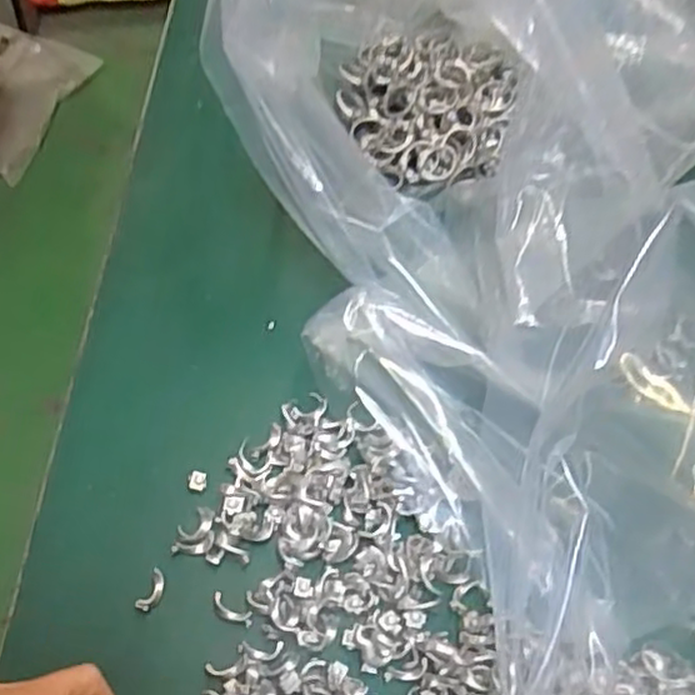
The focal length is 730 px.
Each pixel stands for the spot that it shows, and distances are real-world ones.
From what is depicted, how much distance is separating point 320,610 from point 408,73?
12.73 inches

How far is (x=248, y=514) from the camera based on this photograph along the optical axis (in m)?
0.326

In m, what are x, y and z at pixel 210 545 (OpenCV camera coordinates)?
(-0.062, 0.090, 0.314)

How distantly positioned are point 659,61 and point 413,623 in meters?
0.351

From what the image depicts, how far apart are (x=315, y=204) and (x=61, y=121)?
4.241ft

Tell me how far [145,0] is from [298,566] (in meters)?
1.552

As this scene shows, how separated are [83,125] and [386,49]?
1152 millimetres

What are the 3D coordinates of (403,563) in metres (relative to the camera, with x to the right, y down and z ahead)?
(0.023, 0.098, 0.321)

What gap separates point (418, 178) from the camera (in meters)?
0.457

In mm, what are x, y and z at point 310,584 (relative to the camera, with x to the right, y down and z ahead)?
(-17, 106, 311)

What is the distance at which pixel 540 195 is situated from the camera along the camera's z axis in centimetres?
34.0

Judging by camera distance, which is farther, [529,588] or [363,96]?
[363,96]

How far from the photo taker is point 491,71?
0.490 metres

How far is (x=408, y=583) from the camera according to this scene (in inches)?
12.45

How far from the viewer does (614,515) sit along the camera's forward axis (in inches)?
12.80

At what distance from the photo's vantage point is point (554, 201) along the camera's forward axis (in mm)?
346

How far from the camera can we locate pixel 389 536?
32.8 cm

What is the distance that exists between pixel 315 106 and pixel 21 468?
0.840 m

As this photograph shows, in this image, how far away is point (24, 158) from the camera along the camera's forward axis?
4.692ft
